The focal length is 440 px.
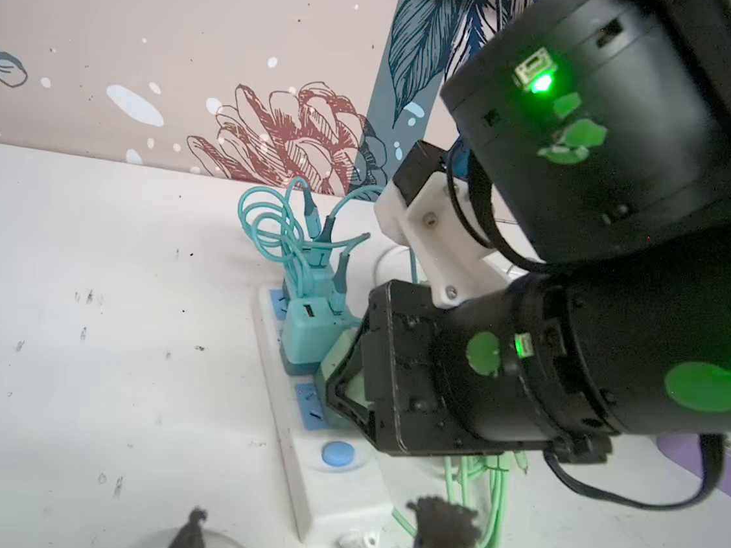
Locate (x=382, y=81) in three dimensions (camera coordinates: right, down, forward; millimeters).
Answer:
(16, -220, 552)

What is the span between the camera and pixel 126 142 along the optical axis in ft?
1.651

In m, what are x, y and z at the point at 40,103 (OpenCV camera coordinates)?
(-0.370, -0.181, 0.455)

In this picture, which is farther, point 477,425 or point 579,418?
point 477,425

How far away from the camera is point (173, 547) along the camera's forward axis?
3.08 inches

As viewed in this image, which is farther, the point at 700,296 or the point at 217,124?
the point at 217,124

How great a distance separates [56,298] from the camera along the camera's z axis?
1.012ft

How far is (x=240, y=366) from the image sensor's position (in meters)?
0.319

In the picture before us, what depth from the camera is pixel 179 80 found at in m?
0.486

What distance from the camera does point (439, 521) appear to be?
0.103 meters

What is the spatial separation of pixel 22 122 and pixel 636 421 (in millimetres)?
609

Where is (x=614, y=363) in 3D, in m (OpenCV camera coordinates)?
(0.071, 0.025, 0.138)

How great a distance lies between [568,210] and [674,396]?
0.055 meters

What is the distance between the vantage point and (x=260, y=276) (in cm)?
40.5

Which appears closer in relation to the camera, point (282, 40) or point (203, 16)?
point (203, 16)

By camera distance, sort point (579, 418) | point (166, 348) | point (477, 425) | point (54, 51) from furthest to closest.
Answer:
1. point (54, 51)
2. point (166, 348)
3. point (477, 425)
4. point (579, 418)

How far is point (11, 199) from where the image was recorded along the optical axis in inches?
14.61

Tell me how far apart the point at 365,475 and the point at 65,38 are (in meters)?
0.501

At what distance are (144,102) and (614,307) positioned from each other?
1.702ft

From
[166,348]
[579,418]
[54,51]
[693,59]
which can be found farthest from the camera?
[54,51]

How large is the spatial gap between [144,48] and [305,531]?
1.567ft

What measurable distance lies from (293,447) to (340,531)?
50mm

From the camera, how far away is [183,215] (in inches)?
17.24
